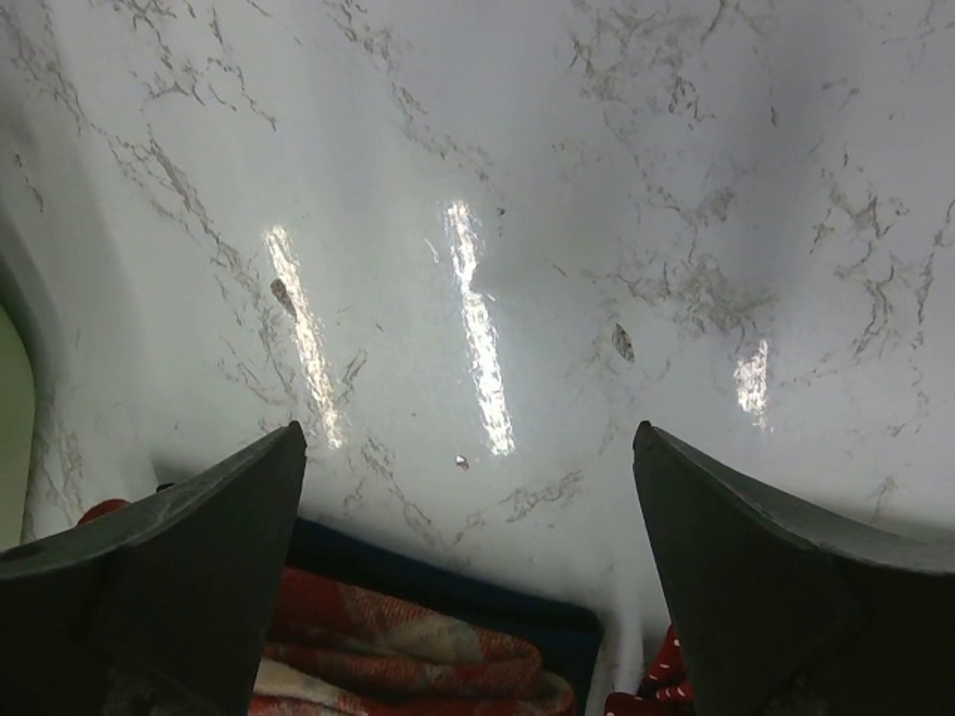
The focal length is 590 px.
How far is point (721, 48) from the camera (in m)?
0.147
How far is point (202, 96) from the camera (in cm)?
20.1
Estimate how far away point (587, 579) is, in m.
0.232
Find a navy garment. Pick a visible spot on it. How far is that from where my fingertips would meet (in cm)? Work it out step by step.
Where the fingertips would meet: at (467, 441), depth: about 14.9 cm
Navy garment: at (564, 633), depth: about 23.1 cm
Ahead = object depth - fingertip depth = 23.1 - 14.9 = 8.2 cm
Right of the fingertips: about 3.8 cm
Down from the fingertips: about 8.8 cm
Distance = sqrt(ahead^2 + right^2 + down^2) = sqrt(8.2^2 + 3.8^2 + 8.8^2) = 12.6 cm
